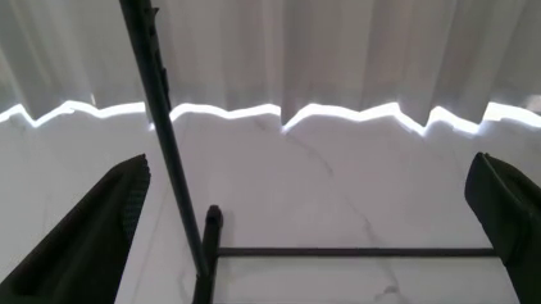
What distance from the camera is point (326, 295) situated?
0.868 meters

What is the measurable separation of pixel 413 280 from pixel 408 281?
0.013 metres

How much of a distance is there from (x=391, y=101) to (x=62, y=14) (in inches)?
39.52

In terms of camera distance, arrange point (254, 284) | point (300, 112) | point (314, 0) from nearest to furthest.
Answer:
point (254, 284)
point (314, 0)
point (300, 112)

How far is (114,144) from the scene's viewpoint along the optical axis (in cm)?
126.6

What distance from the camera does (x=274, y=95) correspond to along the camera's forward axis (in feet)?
4.214

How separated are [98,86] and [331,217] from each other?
84.0cm

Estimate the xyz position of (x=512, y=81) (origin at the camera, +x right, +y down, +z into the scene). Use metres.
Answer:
(0.731, -0.212, 1.253)

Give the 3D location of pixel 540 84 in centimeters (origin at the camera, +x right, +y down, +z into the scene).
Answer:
(81.1, -20.3, 124.2)

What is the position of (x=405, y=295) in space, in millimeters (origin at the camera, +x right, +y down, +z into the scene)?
(290, 307, 863)

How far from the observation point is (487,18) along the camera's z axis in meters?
1.109

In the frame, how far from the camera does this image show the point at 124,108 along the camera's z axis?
4.476 feet

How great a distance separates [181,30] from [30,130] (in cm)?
58.8

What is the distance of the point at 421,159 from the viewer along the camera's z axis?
1189 millimetres

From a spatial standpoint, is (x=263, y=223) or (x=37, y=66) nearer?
(x=263, y=223)

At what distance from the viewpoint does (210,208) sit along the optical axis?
1037mm

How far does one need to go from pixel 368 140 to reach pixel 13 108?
44.88 inches

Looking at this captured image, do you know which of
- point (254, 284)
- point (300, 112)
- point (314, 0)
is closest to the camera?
point (254, 284)

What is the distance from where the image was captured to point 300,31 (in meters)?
1.186

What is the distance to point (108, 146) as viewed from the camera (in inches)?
49.46

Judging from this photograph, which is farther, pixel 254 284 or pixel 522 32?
pixel 522 32

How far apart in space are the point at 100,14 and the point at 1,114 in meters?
0.522

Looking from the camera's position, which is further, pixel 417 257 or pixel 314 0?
pixel 314 0
